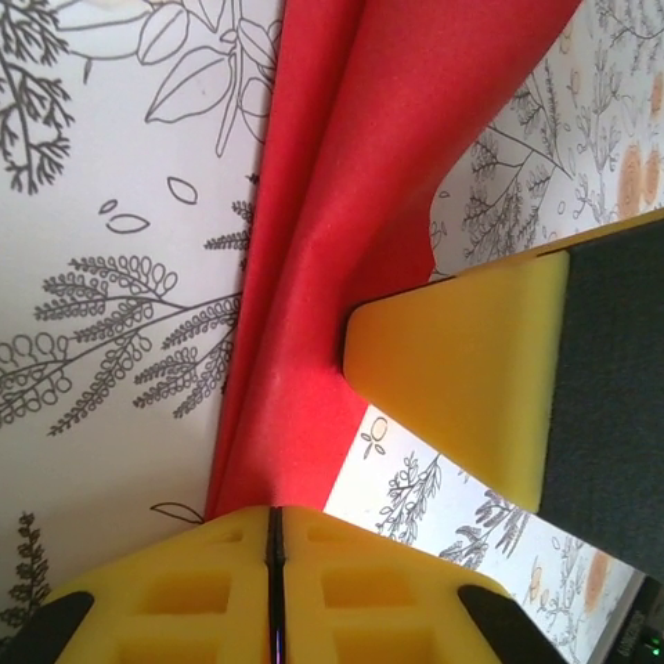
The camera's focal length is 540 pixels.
The red paper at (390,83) is located 0.078 metres from the end effector's fingertips.
